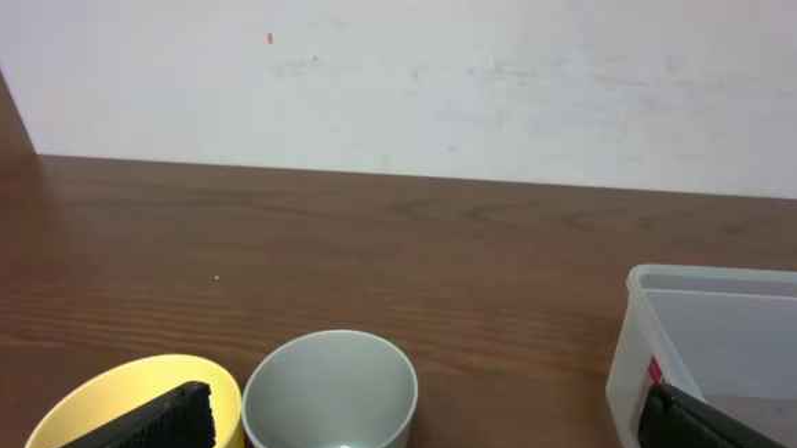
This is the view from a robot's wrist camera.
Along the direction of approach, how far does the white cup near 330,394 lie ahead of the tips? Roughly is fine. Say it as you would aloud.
one hundred twenty millimetres
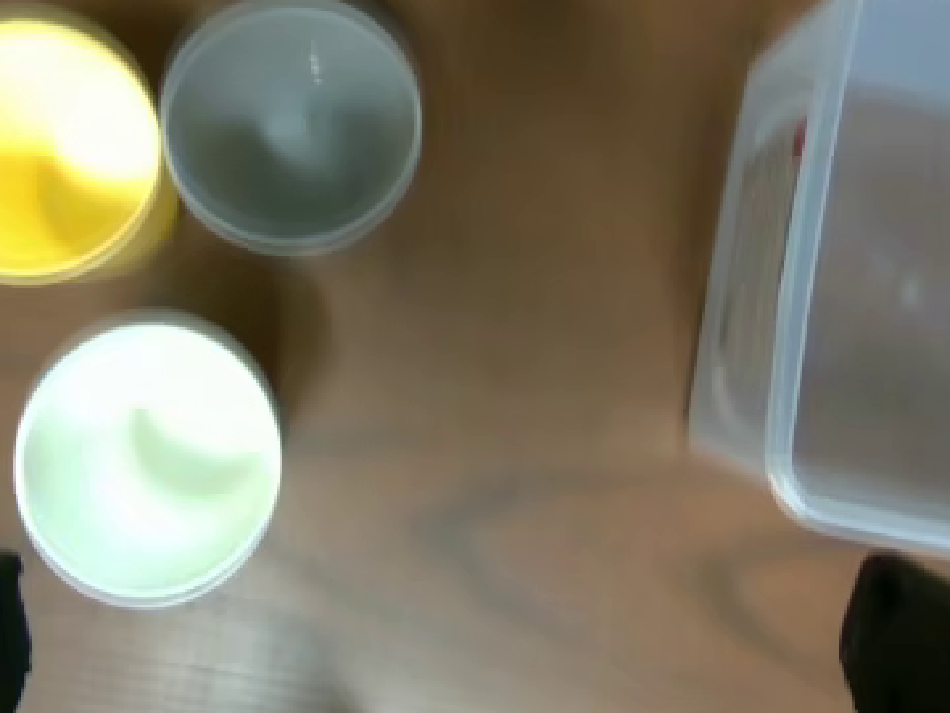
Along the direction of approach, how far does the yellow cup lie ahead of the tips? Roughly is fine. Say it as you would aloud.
two hundred millimetres
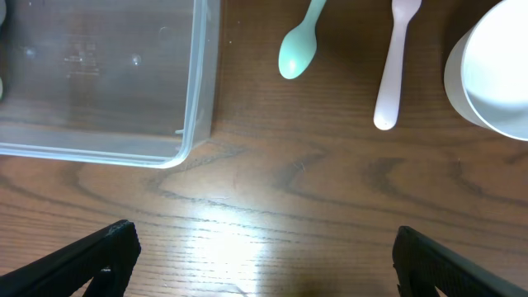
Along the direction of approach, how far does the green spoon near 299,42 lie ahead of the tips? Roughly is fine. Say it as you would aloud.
two hundred two millimetres
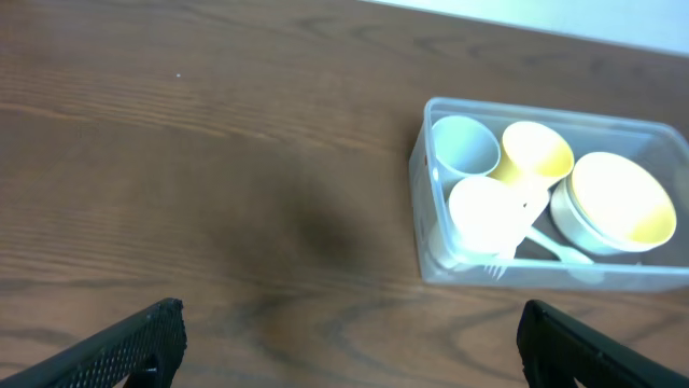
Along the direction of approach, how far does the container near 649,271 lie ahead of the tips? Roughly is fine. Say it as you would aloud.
one hundred eighty-five millimetres
